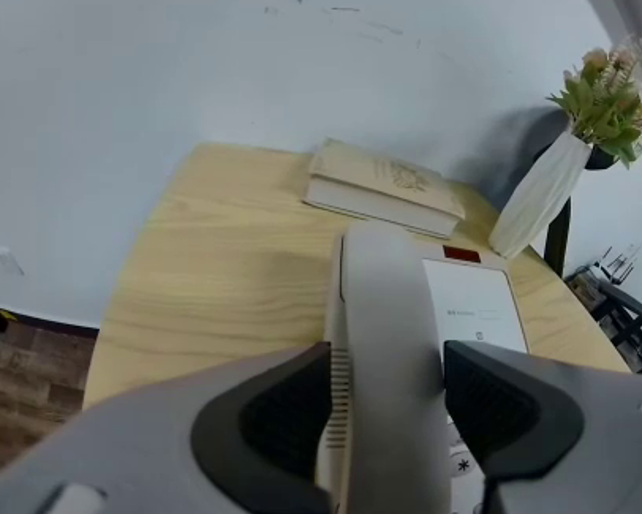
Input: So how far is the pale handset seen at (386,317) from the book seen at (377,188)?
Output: approximately 234 millimetres
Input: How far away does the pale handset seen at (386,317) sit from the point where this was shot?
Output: approximately 89 millimetres
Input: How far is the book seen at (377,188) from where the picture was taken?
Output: approximately 290 millimetres
